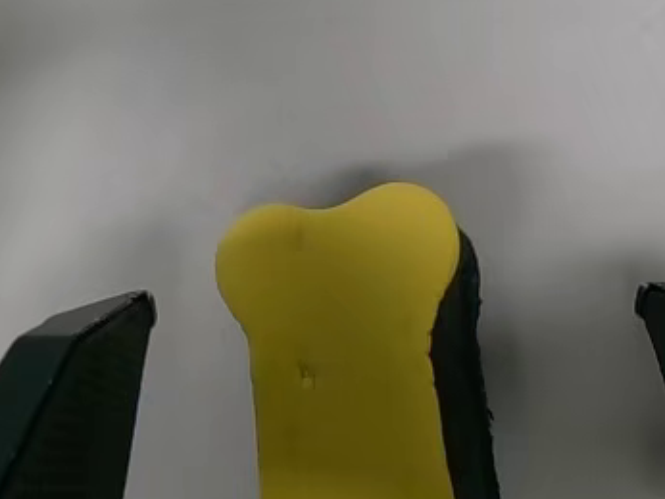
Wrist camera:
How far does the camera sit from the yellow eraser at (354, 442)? 9.4 cm
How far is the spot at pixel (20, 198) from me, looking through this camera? 13.1 cm
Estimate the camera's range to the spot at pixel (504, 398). 11.1 cm
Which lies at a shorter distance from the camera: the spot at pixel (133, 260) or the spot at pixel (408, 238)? the spot at pixel (408, 238)
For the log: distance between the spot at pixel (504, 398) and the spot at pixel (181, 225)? 5.9 cm
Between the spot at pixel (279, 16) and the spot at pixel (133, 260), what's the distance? 4.7 cm
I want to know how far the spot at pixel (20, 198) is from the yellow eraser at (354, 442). 7.6 cm
